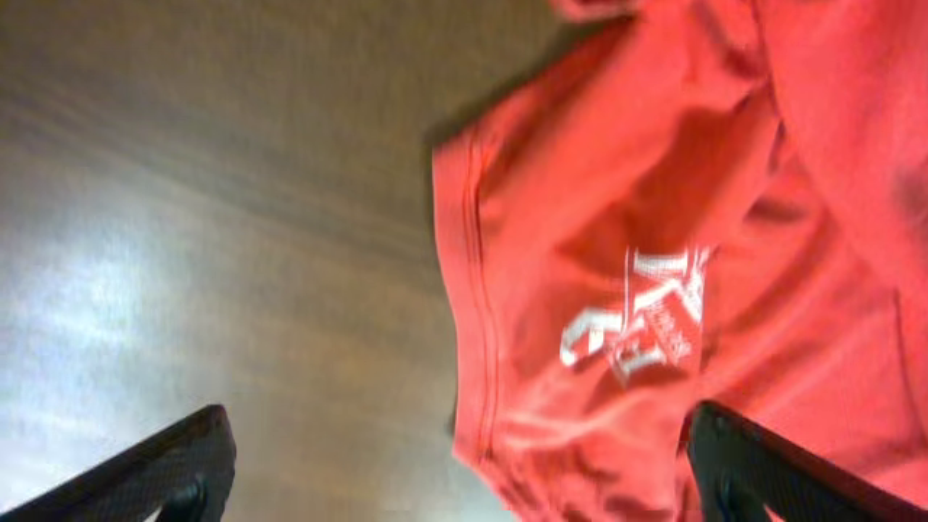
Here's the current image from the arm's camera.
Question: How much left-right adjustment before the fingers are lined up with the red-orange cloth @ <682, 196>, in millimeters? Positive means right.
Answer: +109

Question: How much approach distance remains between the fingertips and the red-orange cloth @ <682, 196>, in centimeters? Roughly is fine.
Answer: 16

